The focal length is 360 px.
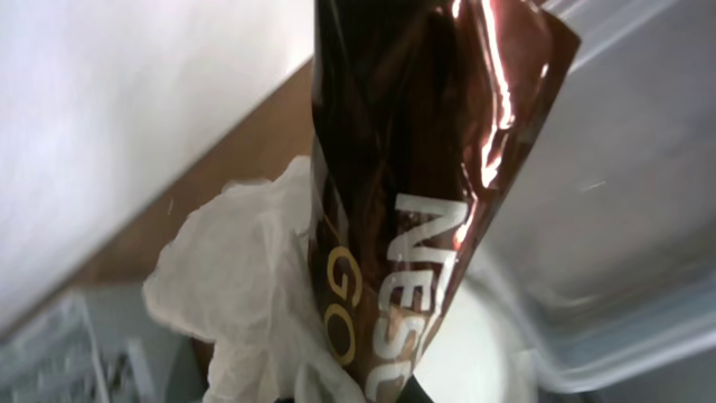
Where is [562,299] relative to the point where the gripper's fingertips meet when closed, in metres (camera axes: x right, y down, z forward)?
(0.160, 0.041, 0.183)

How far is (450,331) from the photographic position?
0.993 feet

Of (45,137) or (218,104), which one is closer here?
(45,137)

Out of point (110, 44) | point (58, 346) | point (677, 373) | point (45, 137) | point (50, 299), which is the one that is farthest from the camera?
point (50, 299)

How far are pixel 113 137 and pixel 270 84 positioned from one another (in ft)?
0.552

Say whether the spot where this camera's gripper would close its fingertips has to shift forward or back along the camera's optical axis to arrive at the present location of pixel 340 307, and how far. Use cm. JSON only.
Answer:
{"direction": "back", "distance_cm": 2.3}

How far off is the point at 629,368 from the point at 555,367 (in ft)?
0.156

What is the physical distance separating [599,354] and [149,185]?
49.8 centimetres

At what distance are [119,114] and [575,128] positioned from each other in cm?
40.2

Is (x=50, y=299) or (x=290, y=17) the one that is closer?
(x=290, y=17)

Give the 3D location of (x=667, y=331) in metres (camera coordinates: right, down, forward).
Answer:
(0.218, 0.092, 0.251)

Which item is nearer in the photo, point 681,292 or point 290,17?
point 681,292

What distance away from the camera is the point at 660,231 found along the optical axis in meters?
0.255

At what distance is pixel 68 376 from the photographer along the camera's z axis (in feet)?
1.210

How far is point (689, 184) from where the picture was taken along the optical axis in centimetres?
25.0

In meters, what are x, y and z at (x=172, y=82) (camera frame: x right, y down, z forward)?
(-0.173, -0.112, 0.342)

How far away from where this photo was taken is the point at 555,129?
0.287m

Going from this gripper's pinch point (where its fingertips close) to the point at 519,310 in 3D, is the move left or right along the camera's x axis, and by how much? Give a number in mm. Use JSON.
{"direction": "right", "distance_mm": 131}

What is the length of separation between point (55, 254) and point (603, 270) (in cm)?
62.4

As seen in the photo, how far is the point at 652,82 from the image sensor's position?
265 mm

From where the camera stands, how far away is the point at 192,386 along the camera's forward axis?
16.03 inches

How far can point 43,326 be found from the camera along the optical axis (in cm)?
39.7

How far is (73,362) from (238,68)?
34.4 cm

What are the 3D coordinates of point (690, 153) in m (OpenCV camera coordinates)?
(0.235, -0.033, 0.252)

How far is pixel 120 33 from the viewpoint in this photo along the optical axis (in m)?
0.279

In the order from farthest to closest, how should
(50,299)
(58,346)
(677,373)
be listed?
(50,299), (58,346), (677,373)

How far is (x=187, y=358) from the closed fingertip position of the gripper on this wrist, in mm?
408
